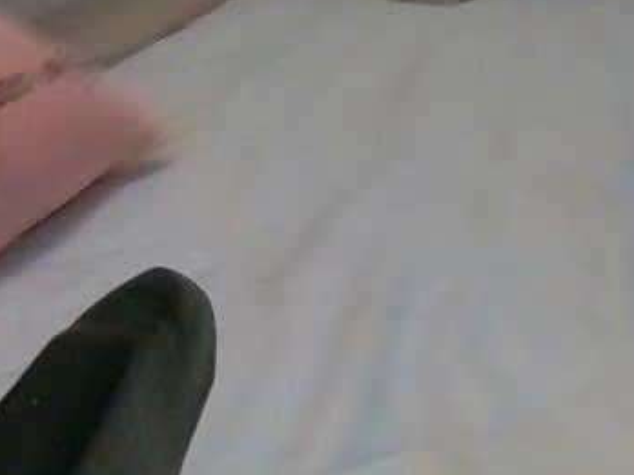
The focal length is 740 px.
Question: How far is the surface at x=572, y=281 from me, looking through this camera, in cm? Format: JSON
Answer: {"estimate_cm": 39.6}

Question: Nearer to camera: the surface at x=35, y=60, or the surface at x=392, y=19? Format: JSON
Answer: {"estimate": "surface at x=35, y=60"}

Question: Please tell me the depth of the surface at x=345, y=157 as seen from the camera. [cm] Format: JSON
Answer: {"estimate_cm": 56.0}

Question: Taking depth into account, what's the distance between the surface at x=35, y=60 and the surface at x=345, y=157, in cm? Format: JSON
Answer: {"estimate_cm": 21.6}

